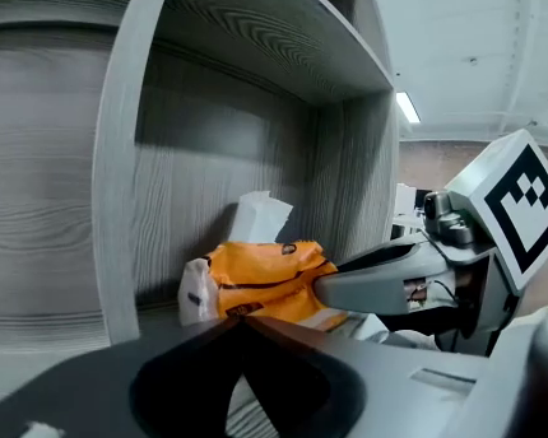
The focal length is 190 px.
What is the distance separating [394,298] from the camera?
0.384ft

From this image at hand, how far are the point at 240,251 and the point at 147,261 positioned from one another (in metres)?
0.102

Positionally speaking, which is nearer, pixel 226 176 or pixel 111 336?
pixel 111 336

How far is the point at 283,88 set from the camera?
0.233m

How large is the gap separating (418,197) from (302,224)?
15.091ft

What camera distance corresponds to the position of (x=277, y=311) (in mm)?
141

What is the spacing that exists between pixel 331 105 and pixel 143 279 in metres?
0.336

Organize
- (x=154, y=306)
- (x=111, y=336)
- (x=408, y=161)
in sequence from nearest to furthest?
(x=111, y=336) < (x=154, y=306) < (x=408, y=161)

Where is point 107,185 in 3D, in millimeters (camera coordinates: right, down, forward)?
(-47, -10, 43)

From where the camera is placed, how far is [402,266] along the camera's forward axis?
0.117 m

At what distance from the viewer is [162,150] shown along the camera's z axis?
0.522 ft

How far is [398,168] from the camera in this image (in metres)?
0.218

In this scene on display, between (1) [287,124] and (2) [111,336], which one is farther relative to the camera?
(1) [287,124]

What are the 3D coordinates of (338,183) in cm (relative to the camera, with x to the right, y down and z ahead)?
(9.1, -4.9, 26.9)

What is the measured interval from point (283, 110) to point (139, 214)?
0.752ft

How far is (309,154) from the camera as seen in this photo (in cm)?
29.5

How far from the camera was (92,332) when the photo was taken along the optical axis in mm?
106

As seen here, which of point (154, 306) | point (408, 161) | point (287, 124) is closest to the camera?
point (154, 306)

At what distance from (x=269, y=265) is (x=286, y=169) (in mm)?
167

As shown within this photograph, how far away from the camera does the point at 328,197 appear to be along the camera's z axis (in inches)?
11.09

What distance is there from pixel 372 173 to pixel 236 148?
0.561ft

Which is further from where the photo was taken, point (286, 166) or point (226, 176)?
point (286, 166)

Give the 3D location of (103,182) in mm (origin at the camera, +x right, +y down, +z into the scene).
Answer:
(-48, -11, 42)
